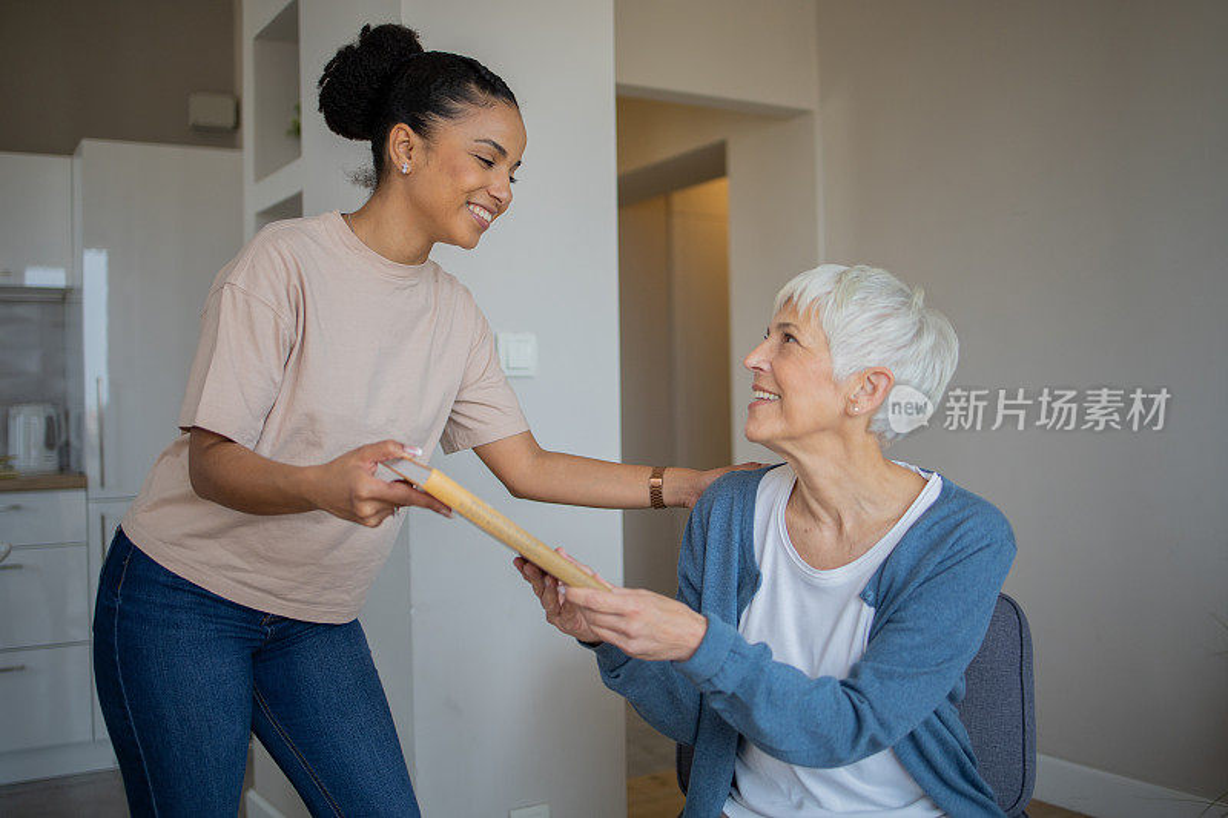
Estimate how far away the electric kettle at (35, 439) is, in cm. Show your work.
Endpoints: (35, 403), (35, 474)
Physical span ≈ 28.3 cm
Span in pixels = 474 − 403 = 71 px
Focal length ≈ 1130 px
Distance = focal length × physical span / span in pixels = 1130 × 28.3 / 71 = 450.4 cm
